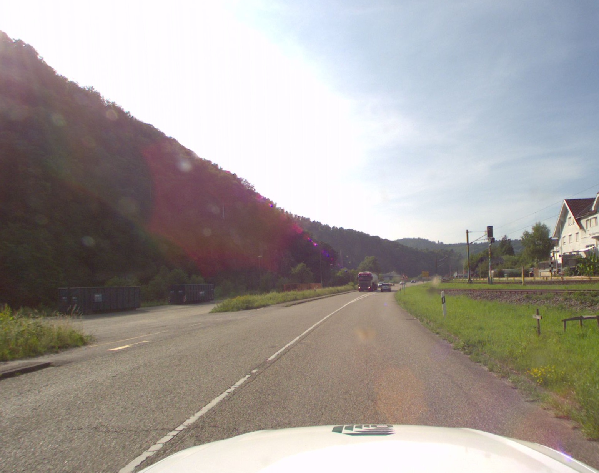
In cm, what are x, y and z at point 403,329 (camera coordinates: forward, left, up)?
(1196, -356, -309)

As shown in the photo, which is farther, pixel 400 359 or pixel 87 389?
pixel 400 359

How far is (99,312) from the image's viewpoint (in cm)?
3911

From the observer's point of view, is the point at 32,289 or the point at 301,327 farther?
the point at 32,289

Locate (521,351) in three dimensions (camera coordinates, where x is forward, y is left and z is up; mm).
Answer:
(6420, -4309, -2152)

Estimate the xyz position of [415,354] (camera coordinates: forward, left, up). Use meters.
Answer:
(7.70, -2.57, -2.55)

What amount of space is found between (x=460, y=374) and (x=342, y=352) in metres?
3.04

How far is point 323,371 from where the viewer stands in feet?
21.1

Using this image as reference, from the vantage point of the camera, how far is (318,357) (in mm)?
7796

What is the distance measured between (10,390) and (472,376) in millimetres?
7258

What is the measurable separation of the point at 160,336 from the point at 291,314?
843 cm

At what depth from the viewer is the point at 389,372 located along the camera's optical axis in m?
5.99

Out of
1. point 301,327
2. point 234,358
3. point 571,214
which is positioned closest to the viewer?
point 234,358

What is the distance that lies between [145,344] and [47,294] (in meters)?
89.4

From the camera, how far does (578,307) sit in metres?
11.1

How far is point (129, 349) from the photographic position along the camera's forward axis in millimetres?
9841

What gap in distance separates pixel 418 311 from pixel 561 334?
9693mm

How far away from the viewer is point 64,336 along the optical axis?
10932 millimetres

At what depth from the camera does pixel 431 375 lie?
18.6 ft

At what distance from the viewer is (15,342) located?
31.0 ft

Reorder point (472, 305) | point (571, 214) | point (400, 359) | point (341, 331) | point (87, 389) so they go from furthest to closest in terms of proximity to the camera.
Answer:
point (571, 214), point (472, 305), point (341, 331), point (400, 359), point (87, 389)

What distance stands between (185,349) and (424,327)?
7.59m

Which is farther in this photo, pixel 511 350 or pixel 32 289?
pixel 32 289
